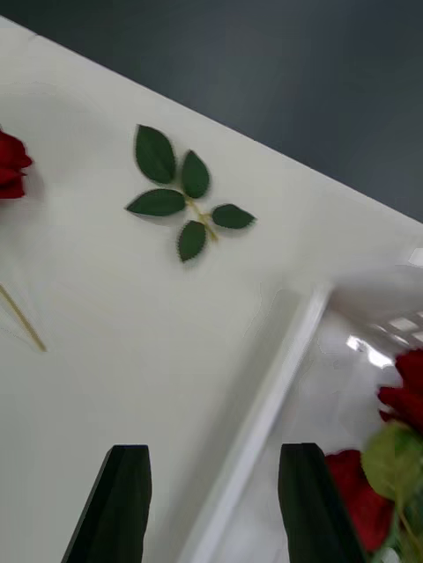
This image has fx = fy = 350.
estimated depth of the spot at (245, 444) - 274 millimeters
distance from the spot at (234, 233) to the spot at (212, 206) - 36 millimeters
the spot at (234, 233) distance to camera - 350 millimeters
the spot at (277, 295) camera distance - 340 millimeters
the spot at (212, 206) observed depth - 354 millimeters
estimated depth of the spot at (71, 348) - 314 millimeters
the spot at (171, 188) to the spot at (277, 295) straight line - 151 millimeters
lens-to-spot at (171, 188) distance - 353 millimeters
